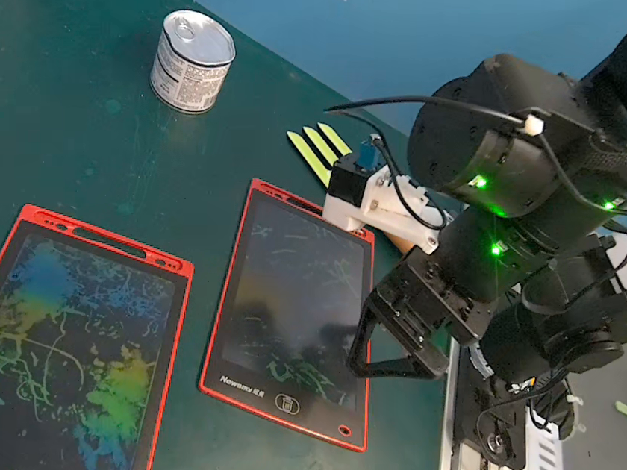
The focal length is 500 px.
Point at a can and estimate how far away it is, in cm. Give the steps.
Pixel: (197, 44)
Endpoints: (157, 47), (224, 77)
Span in the image = sqrt((224 - 157)**2 + (77 - 47)**2) = 73 px
Actual span ~ 7.0 cm
Distance = focal length * actual span / span in the image = 500 * 7.0 / 73 = 47.9 cm
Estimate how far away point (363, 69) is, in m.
0.65
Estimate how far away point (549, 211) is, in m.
0.28
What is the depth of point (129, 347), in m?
0.36
